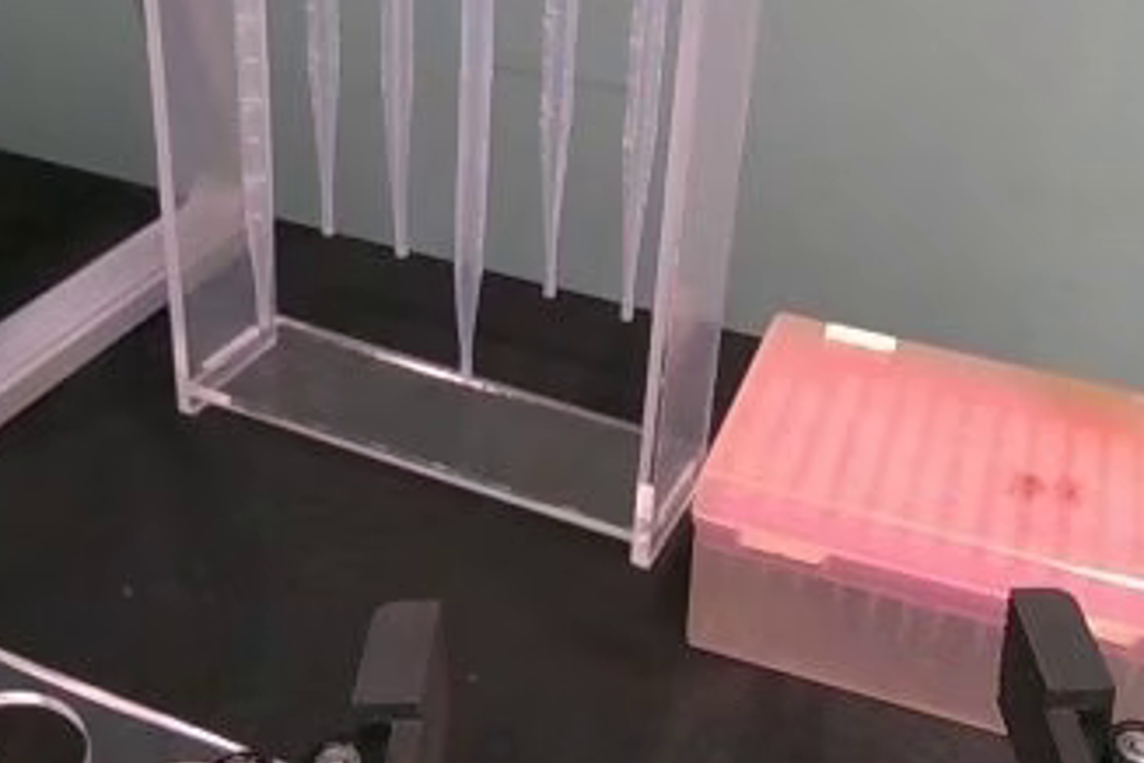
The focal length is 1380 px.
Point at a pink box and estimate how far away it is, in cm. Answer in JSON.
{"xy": [890, 488], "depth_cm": 33.2}
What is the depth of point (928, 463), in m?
0.34
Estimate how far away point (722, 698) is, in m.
0.34
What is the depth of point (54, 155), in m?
0.97
